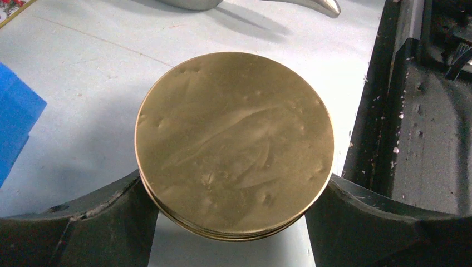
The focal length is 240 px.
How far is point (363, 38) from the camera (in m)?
0.228
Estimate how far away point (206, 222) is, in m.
0.080
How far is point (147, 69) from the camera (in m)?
0.190
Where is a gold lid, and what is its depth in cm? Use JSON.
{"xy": [235, 139], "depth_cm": 9.4}
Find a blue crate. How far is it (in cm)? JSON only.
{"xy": [21, 104], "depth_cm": 12.6}
